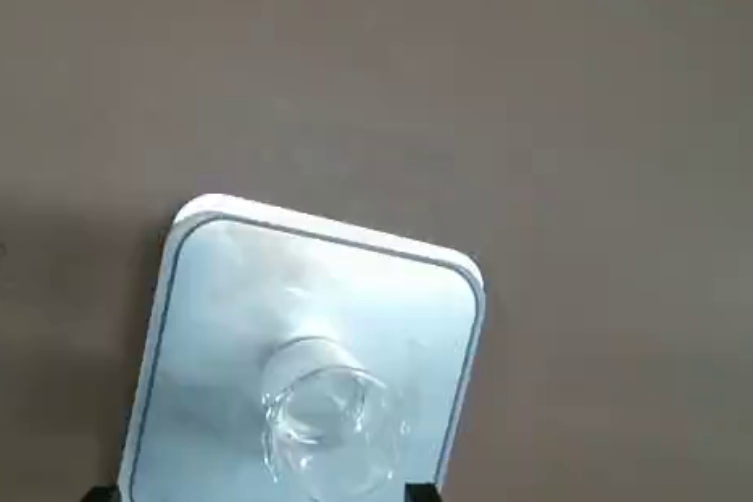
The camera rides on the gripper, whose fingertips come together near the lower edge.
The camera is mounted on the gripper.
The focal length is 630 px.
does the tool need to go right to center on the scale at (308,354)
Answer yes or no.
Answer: yes
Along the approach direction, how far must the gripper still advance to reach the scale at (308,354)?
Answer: 11.3 cm
